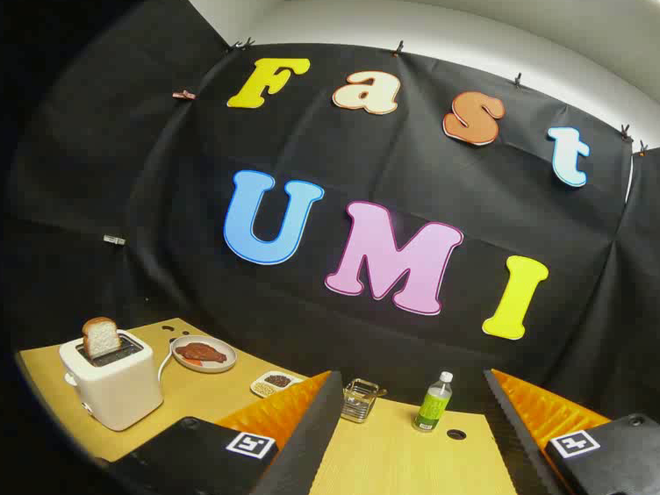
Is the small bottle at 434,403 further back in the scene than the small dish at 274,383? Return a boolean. False
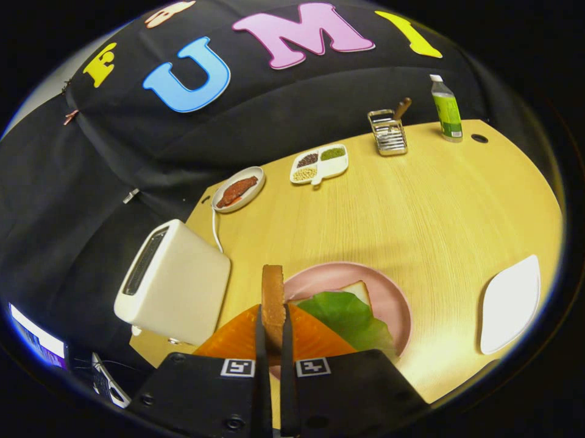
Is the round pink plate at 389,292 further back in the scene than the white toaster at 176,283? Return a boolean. False
